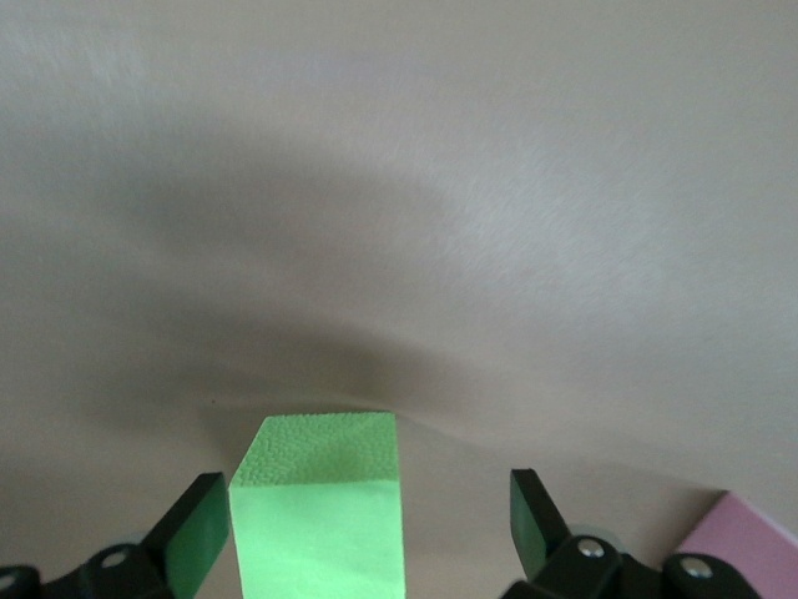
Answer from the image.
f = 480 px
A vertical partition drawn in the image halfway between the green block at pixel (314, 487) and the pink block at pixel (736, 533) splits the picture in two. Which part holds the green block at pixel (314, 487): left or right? left
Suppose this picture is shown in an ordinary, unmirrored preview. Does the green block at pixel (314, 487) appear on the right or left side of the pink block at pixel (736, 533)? left
